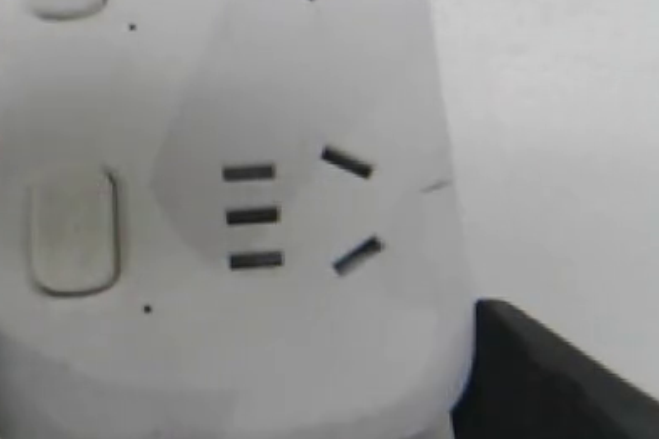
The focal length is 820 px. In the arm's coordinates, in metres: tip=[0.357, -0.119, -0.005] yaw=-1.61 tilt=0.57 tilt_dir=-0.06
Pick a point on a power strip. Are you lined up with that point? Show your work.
Power strip: at (220, 275)
Going straight down, the gripper lands at: (226, 395)
Offset right in the image ≈ -0.002 m
Offset up in the image ≈ 0.016 m
Image right, in the arm's axes = (cos(yaw), sin(yaw)) = (cos(-1.61), sin(-1.61)) = (-0.039, -0.999)
Image up, in the arm's axes = (-sin(yaw), cos(yaw)) = (0.999, -0.039)
Move = offset right × image right + offset up × image up = -0.002 × (-0.039, -0.999) + 0.016 × (0.999, -0.039) = (0.016, 0.001) m
Target = tip + move = (0.357, -0.119) + (0.016, 0.001) = (0.373, -0.118) m
Distance to move = √(0.016² + 0.001²) = 0.016 m
Lined up (within 0.02 m)? 0.016 < 0.02, so yes
